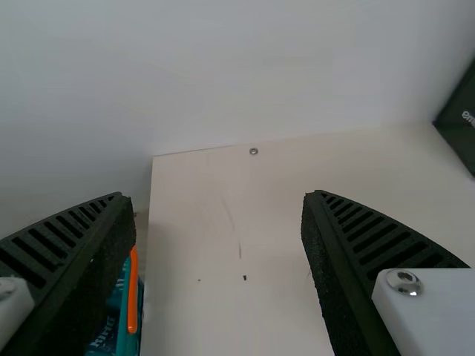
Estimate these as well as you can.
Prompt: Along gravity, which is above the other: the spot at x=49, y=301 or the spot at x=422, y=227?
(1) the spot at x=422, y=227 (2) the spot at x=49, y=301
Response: 2

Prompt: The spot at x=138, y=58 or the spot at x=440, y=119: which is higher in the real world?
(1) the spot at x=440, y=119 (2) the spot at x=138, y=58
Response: 2

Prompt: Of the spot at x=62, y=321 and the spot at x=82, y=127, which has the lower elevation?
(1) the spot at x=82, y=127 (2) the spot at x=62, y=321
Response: 1

